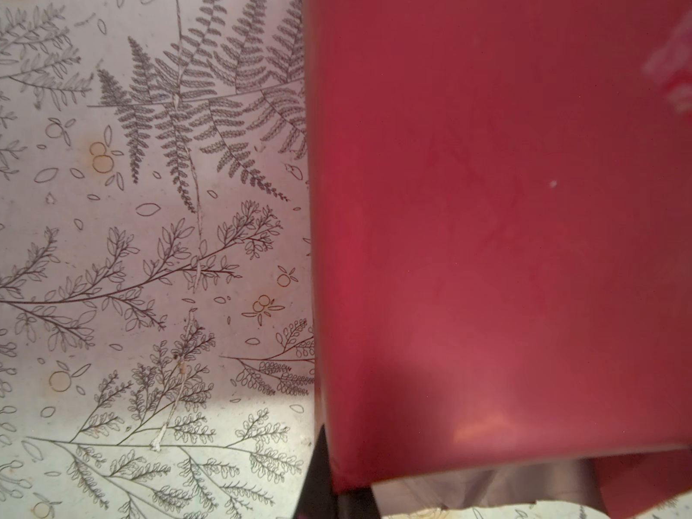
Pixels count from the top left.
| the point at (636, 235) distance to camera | 7.0 centimeters |
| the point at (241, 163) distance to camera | 13.9 centimeters |
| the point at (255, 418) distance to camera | 13.5 centimeters |
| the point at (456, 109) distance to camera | 7.5 centimeters |
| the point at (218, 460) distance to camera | 13.2 centimeters |
